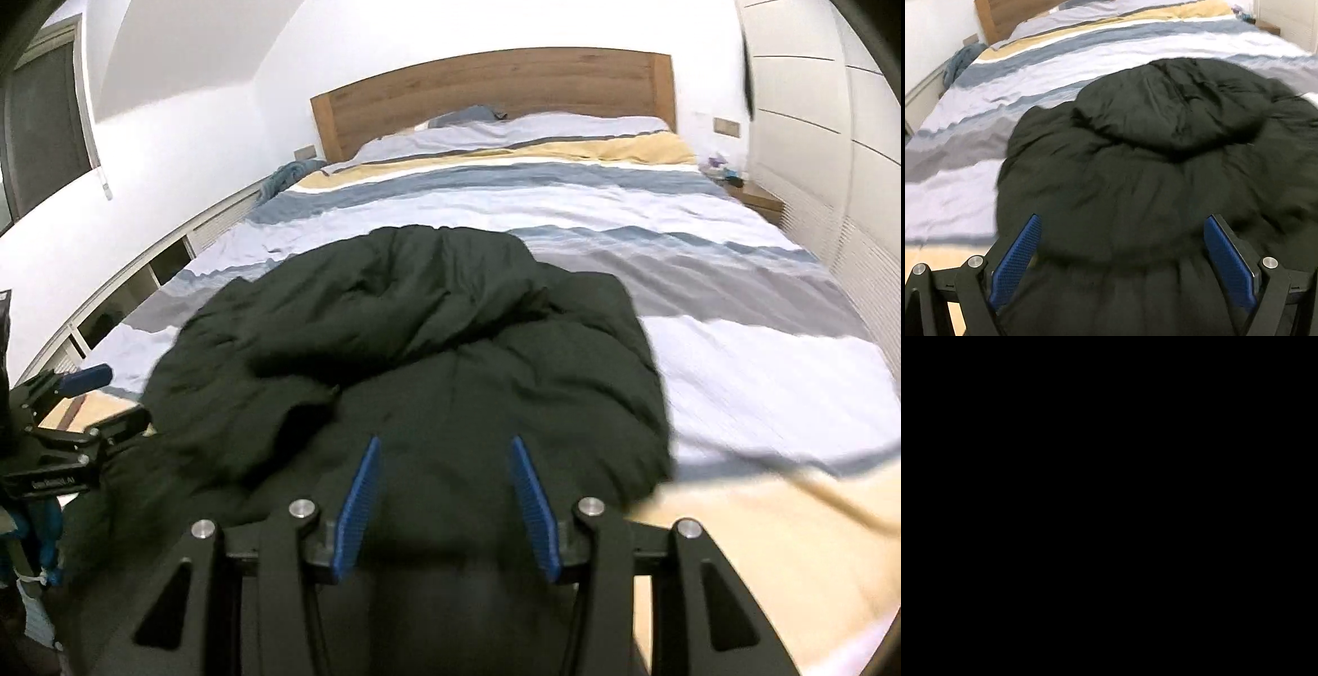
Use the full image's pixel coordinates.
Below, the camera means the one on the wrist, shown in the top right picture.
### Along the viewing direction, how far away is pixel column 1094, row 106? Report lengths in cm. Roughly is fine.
29

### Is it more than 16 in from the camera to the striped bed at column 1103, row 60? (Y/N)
Y

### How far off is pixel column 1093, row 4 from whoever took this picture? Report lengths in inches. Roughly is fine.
47

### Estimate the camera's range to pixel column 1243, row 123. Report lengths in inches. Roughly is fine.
9

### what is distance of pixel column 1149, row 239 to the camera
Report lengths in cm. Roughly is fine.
18

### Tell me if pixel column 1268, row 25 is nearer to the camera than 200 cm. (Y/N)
Y

